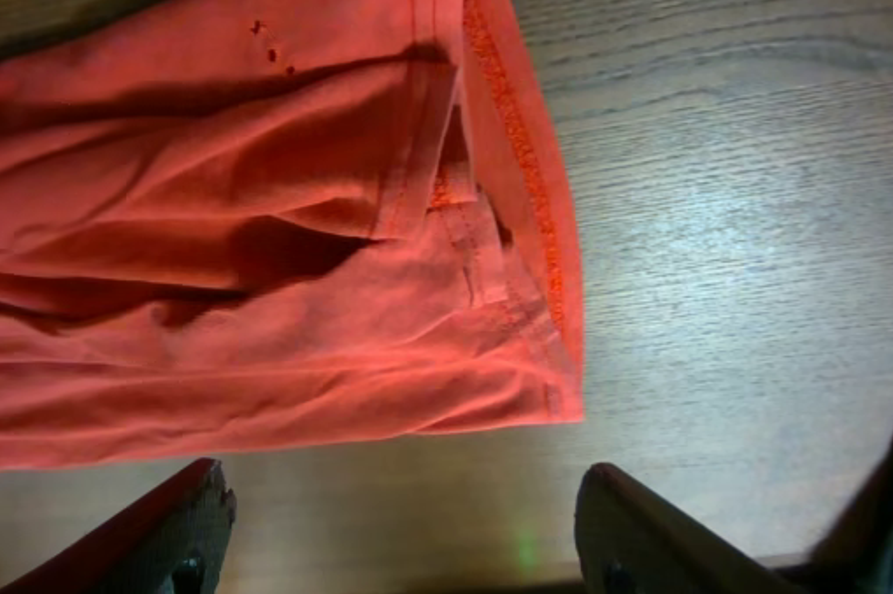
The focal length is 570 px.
The fabric at (214, 242) lies ahead of the gripper tips, along the gripper axis, by 11.6 cm.
Aligning the claw with the fabric at (214, 242) in the gripper frame takes 6.7 cm left and 0.0 cm up.
